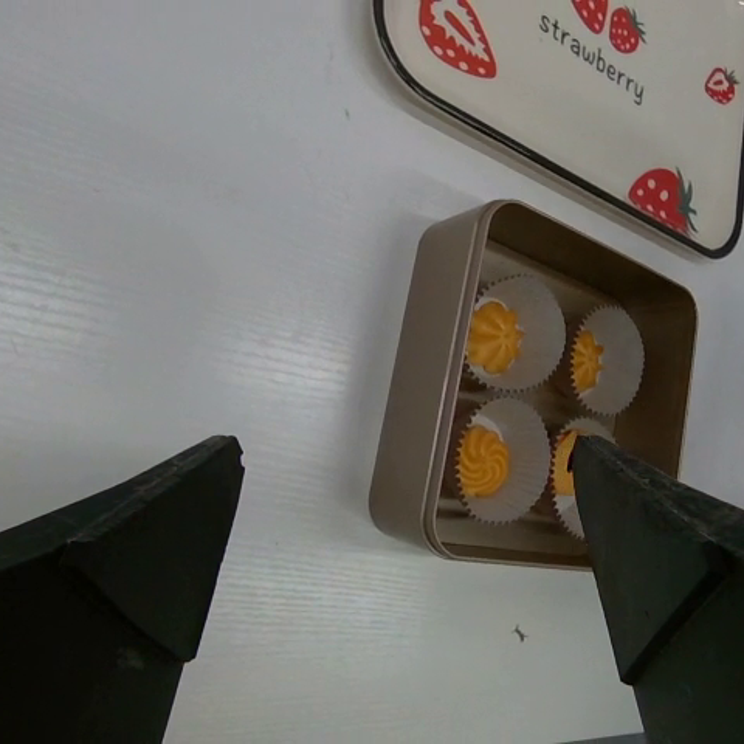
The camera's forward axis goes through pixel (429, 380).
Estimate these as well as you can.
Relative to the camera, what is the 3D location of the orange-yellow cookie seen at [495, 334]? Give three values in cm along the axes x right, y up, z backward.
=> (3.9, 2.7, -35.5)
